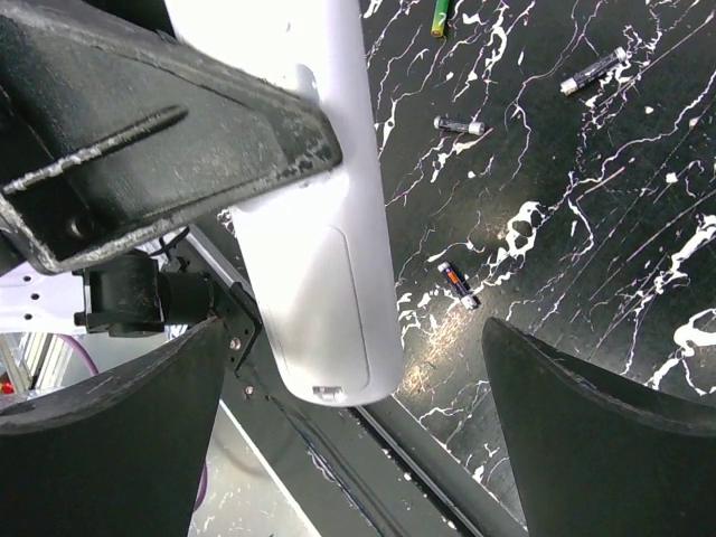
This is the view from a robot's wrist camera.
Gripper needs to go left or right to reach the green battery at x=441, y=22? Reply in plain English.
Right, as far as I can tell.
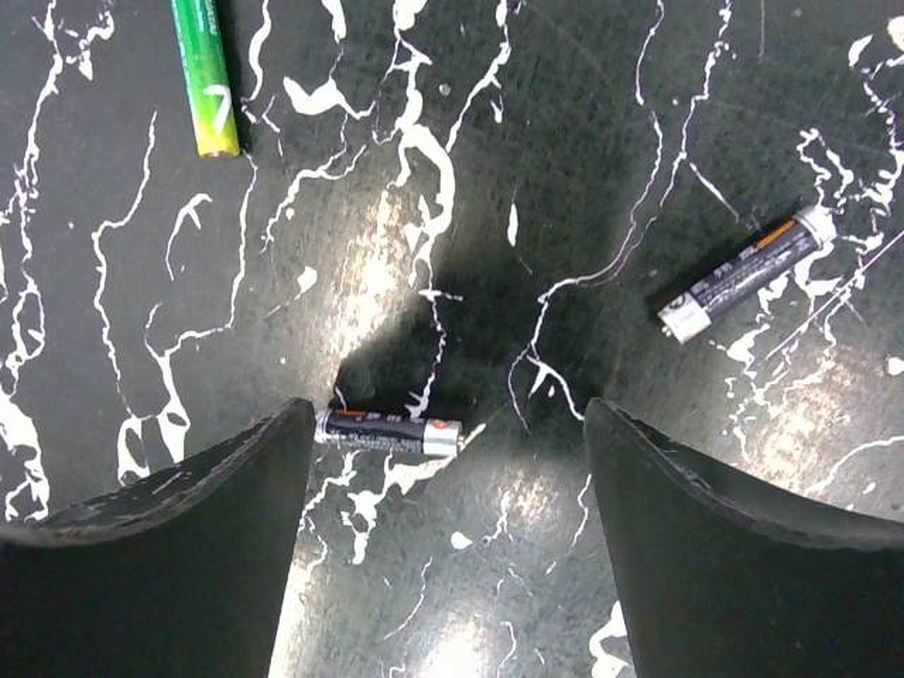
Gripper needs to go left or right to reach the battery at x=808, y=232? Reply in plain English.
Right, as far as I can tell.
